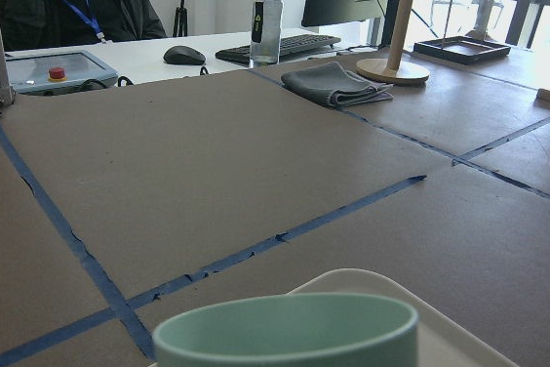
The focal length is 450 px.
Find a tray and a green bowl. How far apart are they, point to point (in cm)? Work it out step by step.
Tray: at (465, 50), depth ≈ 100.5 cm
Green bowl: at (245, 361), depth ≈ 12.3 cm
Offset across the image ≈ 55.6 cm
Depth offset = 100.5 − 12.3 = 88.2 cm
Distance = √(offset across the image² + depth offset²) = √(55.6² + 88.2²) = 104.3 cm
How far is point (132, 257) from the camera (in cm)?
32.0
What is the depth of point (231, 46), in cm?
142.4
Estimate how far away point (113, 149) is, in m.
0.470
